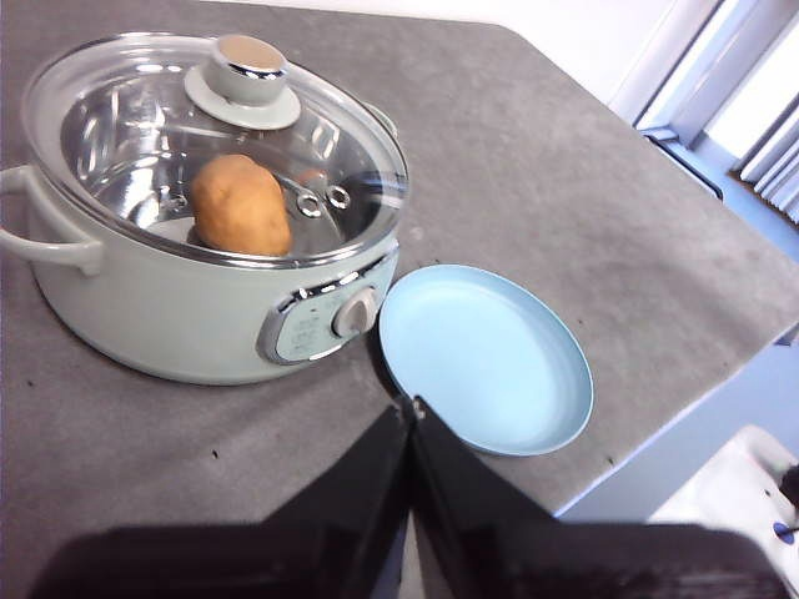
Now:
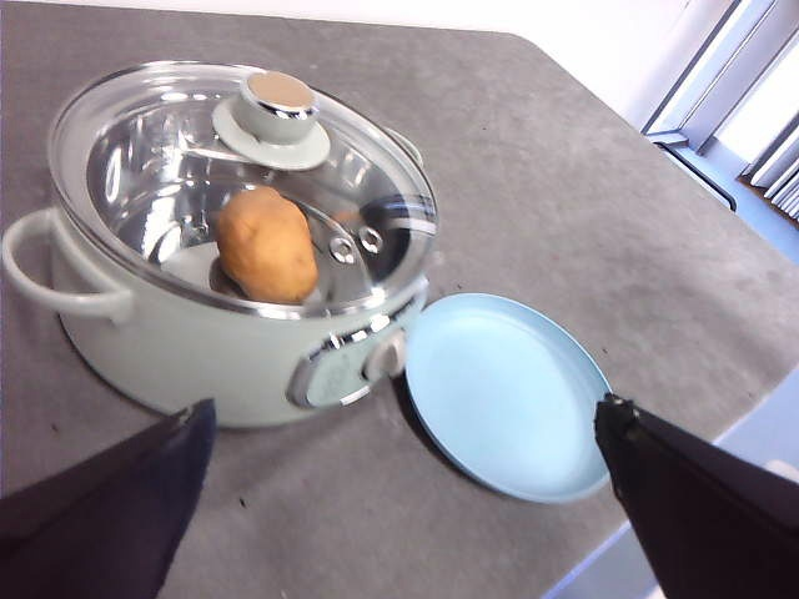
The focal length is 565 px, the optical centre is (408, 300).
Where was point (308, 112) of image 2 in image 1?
[278, 74]
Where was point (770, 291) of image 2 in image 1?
[749, 269]
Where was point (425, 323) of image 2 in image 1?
[401, 293]
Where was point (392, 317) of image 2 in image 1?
[361, 273]
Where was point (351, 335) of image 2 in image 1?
[320, 288]
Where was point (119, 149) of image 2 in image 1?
[96, 117]
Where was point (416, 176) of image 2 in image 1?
[387, 142]
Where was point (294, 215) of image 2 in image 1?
[267, 180]
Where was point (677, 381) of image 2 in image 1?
[652, 351]
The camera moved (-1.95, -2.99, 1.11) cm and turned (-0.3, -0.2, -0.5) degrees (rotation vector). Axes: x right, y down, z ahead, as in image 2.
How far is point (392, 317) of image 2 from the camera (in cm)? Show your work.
Match in image 1: (361, 273)
Lens distortion: small
Without the rotation = (361, 273) rotated by (0.3, 0.2, 0.5) degrees = (363, 270)
Shift in y = 270 - 317 = -47 px
Pixels from centre = 270 - 300 = -30 px
Depth = (focal length · move down - pixels from centre · move ahead) / shift = (565 · (-2.99) - (-30) · 1.11) / (-47) = (-1689.35 - (-33.3)) / (-47) = -1656.05 / (-47) = 35.2 cm
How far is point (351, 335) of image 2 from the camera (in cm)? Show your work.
Match in image 1: (320, 288)
Lens distortion: small
Without the rotation = (320, 288) rotated by (0.3, 0.2, 0.5) degrees = (322, 284)
Shift in y = 284 - 335 = -51 px
Pixels from centre = 284 - 300 = -16 px
Depth = (focal length · move down - pixels from centre · move ahead) / shift = (565 · (-2.99) - (-16) · 1.11) / (-51) = (-1689.35 - (-17.76)) / (-51) = -1671.59 / (-51) = 32.8 cm
